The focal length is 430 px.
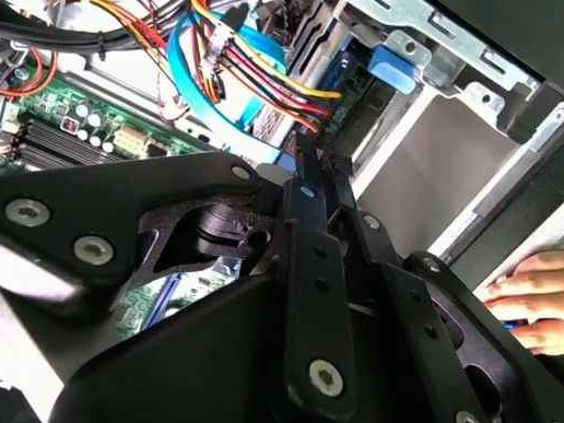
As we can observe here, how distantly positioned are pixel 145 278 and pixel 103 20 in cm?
24.1

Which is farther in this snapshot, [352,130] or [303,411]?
[352,130]

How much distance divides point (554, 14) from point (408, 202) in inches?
5.39

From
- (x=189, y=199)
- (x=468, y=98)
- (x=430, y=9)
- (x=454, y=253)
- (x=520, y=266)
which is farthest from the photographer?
(x=520, y=266)

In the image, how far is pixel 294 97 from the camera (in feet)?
0.514

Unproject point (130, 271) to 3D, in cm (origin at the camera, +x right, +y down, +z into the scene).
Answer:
(-2.5, 1.0, 7.1)

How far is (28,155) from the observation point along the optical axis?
308mm

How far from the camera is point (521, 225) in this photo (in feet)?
0.550

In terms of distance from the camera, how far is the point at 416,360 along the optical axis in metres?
0.076

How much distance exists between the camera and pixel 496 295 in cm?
41.5

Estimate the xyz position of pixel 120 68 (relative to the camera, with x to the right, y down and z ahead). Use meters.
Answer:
(-0.110, -0.098, 0.293)

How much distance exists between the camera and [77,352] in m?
0.066

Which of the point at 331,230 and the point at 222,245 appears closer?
the point at 222,245

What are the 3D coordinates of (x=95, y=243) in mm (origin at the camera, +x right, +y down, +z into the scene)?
(-30, 5, 71)

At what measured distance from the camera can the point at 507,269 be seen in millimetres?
413

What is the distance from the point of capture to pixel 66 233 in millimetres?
70

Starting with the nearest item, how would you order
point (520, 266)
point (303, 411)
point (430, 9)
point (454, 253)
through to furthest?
point (303, 411)
point (430, 9)
point (454, 253)
point (520, 266)

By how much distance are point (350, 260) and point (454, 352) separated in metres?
0.040

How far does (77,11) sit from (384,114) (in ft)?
0.716

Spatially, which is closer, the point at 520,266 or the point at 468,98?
the point at 468,98

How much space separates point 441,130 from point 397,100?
10.1 cm

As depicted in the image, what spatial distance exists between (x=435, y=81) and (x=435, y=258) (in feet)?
0.227

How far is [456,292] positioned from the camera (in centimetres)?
11.2
